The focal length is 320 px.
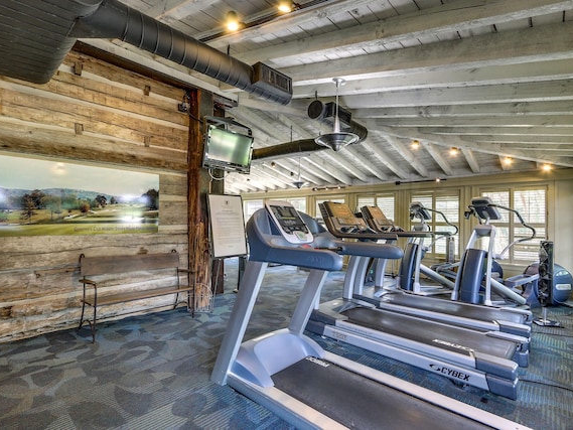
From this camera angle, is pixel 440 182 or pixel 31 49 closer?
pixel 31 49

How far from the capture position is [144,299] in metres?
4.46

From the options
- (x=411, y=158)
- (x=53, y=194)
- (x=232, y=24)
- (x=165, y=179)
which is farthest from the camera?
(x=411, y=158)

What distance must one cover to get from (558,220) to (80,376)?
8479 millimetres

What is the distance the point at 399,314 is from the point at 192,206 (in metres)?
3.27

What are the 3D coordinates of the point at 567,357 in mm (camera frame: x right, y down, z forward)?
(2950, 1502, 3316)

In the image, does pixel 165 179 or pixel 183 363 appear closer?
pixel 183 363

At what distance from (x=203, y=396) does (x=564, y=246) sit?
759 centimetres

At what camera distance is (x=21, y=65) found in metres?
2.76

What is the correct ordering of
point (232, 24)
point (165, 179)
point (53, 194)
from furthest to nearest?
1. point (165, 179)
2. point (53, 194)
3. point (232, 24)

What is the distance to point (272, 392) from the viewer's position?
2.21 meters

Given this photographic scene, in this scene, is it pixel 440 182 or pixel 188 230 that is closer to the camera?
pixel 188 230

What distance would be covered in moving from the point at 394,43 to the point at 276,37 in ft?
4.01

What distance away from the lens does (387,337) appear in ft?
10.4

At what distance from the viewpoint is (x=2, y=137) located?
3305 mm

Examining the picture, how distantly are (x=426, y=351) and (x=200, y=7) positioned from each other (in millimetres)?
3666

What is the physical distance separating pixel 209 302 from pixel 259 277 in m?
2.78

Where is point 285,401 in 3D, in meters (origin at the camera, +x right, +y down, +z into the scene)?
(-0.01, 1.24, 2.11)

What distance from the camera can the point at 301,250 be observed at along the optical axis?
2.11 meters

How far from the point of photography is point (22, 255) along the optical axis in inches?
136

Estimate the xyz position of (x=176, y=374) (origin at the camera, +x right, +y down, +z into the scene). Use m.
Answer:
(-0.96, 1.40, 2.77)

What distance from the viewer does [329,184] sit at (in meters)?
9.99

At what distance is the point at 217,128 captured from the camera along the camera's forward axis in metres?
4.67
